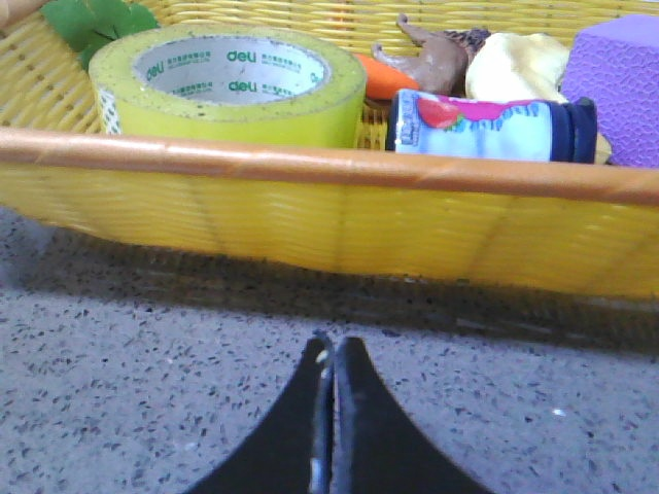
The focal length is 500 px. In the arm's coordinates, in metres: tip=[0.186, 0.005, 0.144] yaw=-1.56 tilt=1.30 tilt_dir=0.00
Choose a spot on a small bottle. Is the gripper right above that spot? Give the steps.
Small bottle: at (489, 126)
Going straight down, the gripper lands at: (332, 462)
Gap right in the picture ≈ 0.062 m
Gap up in the picture ≈ 0.109 m
Picture right, in the arm's axes = (cos(yaw), sin(yaw)) = (cos(-1.56), sin(-1.56)) = (0.011, -1.000)
Picture up, in the arm's axes = (-sin(yaw), cos(yaw)) = (1.000, 0.011)
Move = gap right × picture right + gap up × picture up = 0.062 × (0.011, -1.000) + 0.109 × (1.000, 0.011) = (0.110, -0.061) m
Target = tip + move = (0.186, 0.005) + (0.110, -0.061) = (0.296, -0.056) m
Length of the move = √(0.110² + (-0.061)²) = 0.126 m
Lined up (within 0.02 m)? 0.126 ≥ 0.02, so no
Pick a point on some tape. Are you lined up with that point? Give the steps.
Tape: at (232, 86)
Going straight down, the gripper lands at: (332, 462)
Gap right in the picture ≈ -0.049 m
Gap up in the picture ≈ 0.177 m
Picture right, in the arm's axes = (cos(yaw), sin(yaw)) = (cos(-1.56), sin(-1.56)) = (0.011, -1.000)
Picture up, in the arm's axes = (-sin(yaw), cos(yaw)) = (1.000, 0.011)
Move = gap right × picture right + gap up × picture up = -0.049 × (0.011, -1.000) + 0.177 × (1.000, 0.011) = (0.176, 0.051) m
Target = tip + move = (0.186, 0.005) + (0.176, 0.051) = (0.362, 0.056) m
Length of the move = √(0.176² + 0.051²) = 0.183 m
Lined up (within 0.02 m)? 0.183 ≥ 0.02, so no
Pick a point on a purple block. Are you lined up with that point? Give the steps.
Purple block: at (618, 86)
Going straight down, the gripper lands at: (332, 462)
Gap right in the picture ≈ 0.139 m
Gap up in the picture ≈ 0.163 m
Picture right, in the arm's axes = (cos(yaw), sin(yaw)) = (cos(-1.56), sin(-1.56)) = (0.011, -1.000)
Picture up, in the arm's axes = (-sin(yaw), cos(yaw)) = (1.000, 0.011)
Move = gap right × picture right + gap up × picture up = 0.139 × (0.011, -1.000) + 0.163 × (1.000, 0.011) = (0.165, -0.137) m
Target = tip + move = (0.186, 0.005) + (0.165, -0.137) = (0.351, -0.132) m
Length of the move = √(0.165² + (-0.137)²) = 0.214 m
Lined up (within 0.02 m)? 0.214 ≥ 0.02, so no
